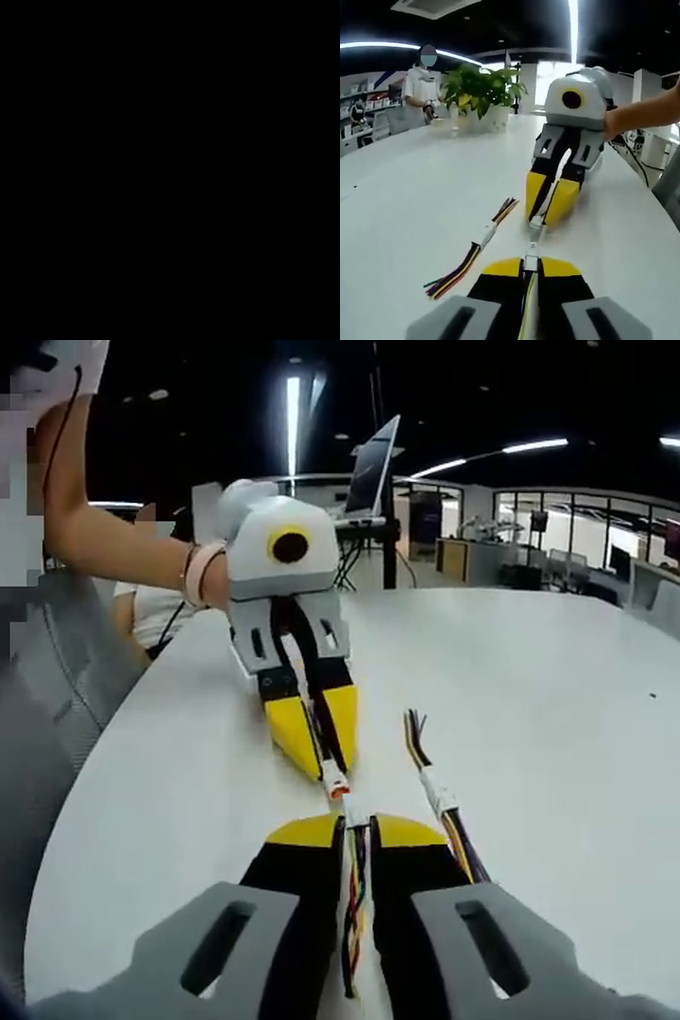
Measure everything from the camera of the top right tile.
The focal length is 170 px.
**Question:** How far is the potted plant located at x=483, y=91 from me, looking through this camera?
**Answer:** 24.4 inches

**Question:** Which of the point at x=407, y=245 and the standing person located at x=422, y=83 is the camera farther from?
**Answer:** the standing person located at x=422, y=83

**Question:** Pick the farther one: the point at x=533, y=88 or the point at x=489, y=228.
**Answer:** the point at x=533, y=88

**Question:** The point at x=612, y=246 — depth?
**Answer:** 5.3 inches

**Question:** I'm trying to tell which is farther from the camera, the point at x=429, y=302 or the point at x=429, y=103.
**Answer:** the point at x=429, y=103

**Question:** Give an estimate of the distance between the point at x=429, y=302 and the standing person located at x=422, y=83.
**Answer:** 65.5 inches

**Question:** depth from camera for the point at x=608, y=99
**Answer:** 6.9 inches

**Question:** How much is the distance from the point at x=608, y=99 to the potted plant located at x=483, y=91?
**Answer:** 21.6 inches

